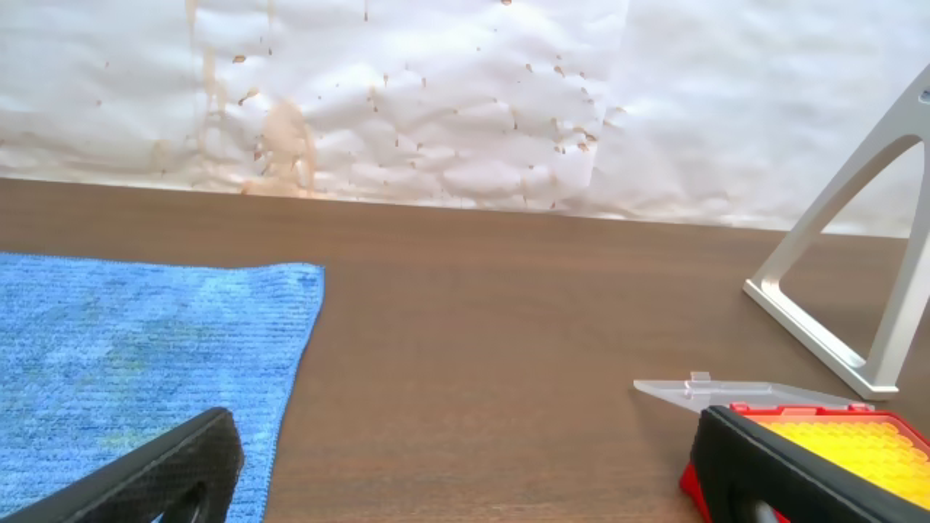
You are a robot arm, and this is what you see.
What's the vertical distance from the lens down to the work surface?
24.9 cm
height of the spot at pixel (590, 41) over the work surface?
21.8 cm
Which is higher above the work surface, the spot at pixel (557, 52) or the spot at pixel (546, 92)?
the spot at pixel (557, 52)
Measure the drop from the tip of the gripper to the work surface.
17.1 cm
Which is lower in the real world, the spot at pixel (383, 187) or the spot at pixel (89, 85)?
the spot at pixel (383, 187)
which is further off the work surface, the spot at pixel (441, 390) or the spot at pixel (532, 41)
the spot at pixel (532, 41)
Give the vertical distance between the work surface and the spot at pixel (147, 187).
0.0 cm
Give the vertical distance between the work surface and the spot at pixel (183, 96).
11.3 cm
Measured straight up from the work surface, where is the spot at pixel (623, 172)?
6.5 cm
